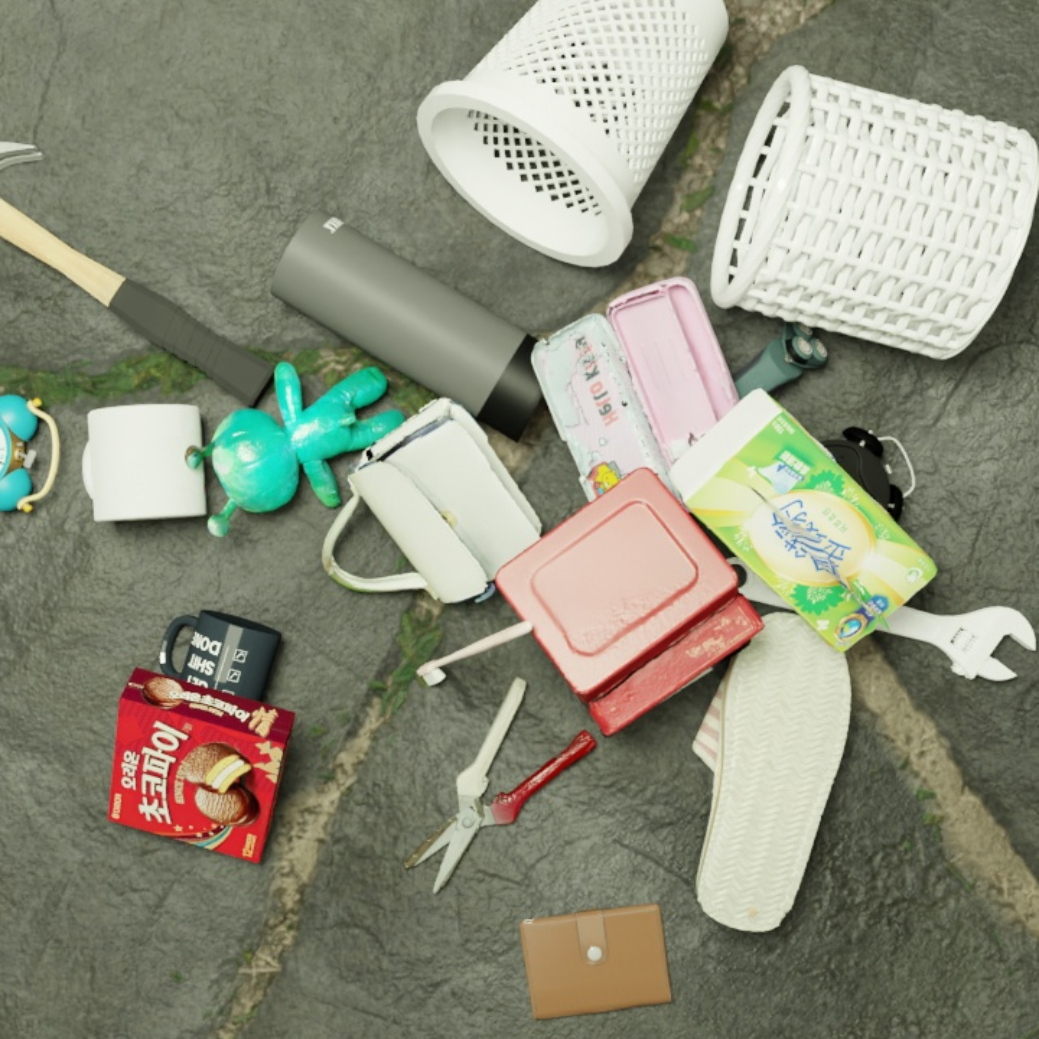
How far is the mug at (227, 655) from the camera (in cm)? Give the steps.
Edge pixels: (163, 636), (272, 669)
True size across the view ≈ 9.6 cm
Apparent size = sqrt((272 - 163)^2 + (669 - 636)^2) = 114 px
Focal length ≈ 1320 px
Distance = focal length * true size / apparent size = 1320 * 9.6 / 114 = 111.2 cm
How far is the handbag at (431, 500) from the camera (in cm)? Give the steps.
Edge pixels: (338, 584), (503, 464)
True size across the view ≈ 16.9 cm
Apparent size = sqrt((503 - 338)^2 + (584 - 464)^2) = 204 px
Distance = focal length * true size / apparent size = 1320 * 16.9 / 204 = 109.4 cm
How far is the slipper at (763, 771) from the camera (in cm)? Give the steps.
Edge pixels: (809, 625), (713, 920)
True size across the view ≈ 26.0 cm
Apparent size = sqrt((809 - 713)^2 + (920 - 625)^2) = 310 px
Distance = focal length * true size / apparent size = 1320 * 26.0 / 310 = 110.7 cm
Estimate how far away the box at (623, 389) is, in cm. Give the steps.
Edge pixels: (602, 315), (670, 485)
True size across the view ≈ 15.0 cm
Apparent size = sqrt((670 - 602)^2 + (485 - 315)^2) = 183 px
Distance = focal length * true size / apparent size = 1320 * 15.0 / 183 = 108.2 cm
